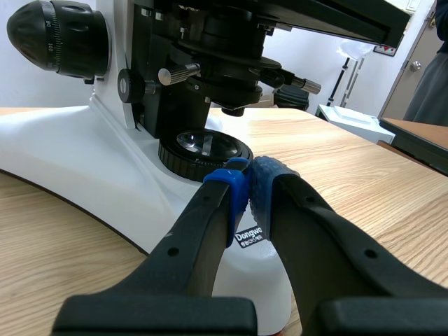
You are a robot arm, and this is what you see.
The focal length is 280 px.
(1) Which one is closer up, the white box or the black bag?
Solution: The white box.
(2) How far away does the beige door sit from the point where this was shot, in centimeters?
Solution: Approximately 268.0 cm.
